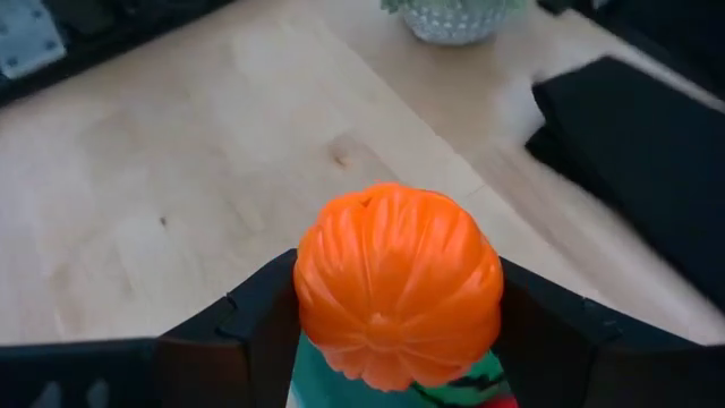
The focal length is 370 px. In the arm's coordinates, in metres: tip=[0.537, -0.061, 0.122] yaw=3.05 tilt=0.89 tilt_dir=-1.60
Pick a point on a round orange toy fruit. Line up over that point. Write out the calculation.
Round orange toy fruit: at (399, 277)
Going straight down, the gripper lands at: (399, 271)
Offset right in the picture ~ -0.001 m
Offset up in the picture ~ -0.015 m
Picture right, in the arm's axes = (cos(yaw), sin(yaw)) = (cos(3.05), sin(3.05)) = (-0.996, 0.091)
Picture up, in the arm's axes = (-sin(yaw), cos(yaw)) = (-0.091, -0.996)
Move = offset right * picture right + offset up * picture up = -0.001 * (-0.996, 0.091) + (-0.015) * (-0.091, -0.996) = (0.002, 0.015) m
Goal = tip + move = (0.537, -0.061) + (0.002, 0.015) = (0.539, -0.046) m
Distance to move = sqrt(0.002**2 + 0.015**2) = 0.015 m
Lined up before the move (within 0.02 m)? 0.015 < 0.02, so yes
